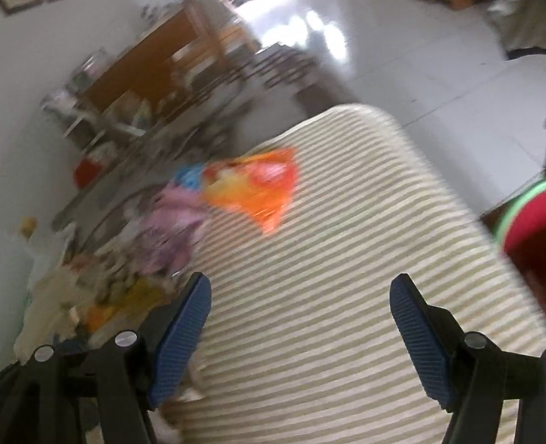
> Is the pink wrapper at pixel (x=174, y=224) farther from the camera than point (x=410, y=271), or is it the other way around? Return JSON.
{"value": "pink wrapper at pixel (x=174, y=224)"}
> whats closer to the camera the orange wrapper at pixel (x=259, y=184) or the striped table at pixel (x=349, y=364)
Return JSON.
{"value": "striped table"}
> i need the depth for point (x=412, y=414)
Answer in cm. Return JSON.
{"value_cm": 16.3}
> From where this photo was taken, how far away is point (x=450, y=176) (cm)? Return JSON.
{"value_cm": 103.0}
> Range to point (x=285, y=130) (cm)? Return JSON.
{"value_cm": 40.5}
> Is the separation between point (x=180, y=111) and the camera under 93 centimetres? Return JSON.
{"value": true}
